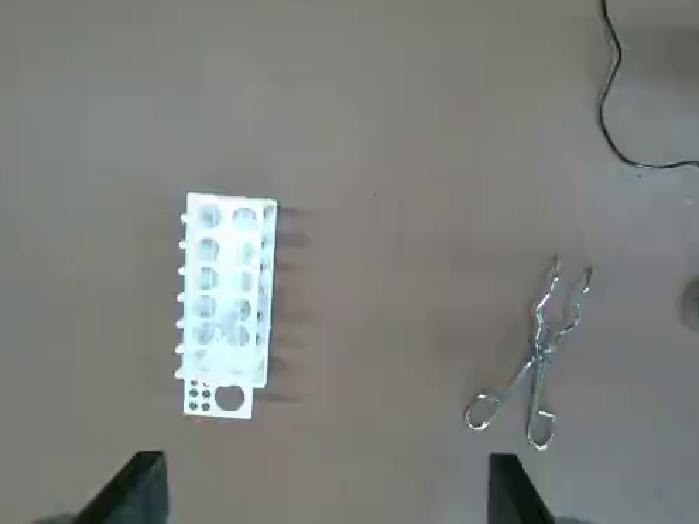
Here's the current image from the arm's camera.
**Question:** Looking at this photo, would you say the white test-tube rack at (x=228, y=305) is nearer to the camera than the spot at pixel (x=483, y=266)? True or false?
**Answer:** True

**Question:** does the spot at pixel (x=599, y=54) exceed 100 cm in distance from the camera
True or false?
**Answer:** False

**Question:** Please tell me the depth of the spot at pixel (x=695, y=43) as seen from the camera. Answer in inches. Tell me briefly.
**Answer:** Relative to the camera, the spot at pixel (x=695, y=43) sits at a depth of 23.4 in.

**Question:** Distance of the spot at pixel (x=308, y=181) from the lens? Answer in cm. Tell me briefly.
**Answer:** The spot at pixel (x=308, y=181) lies at roughly 62.0 cm from the camera.

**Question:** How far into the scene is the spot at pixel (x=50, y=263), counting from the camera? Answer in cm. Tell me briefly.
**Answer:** In camera coordinates, the spot at pixel (x=50, y=263) has a depth of 63.6 cm.

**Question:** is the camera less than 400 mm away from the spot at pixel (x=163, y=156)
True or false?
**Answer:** False

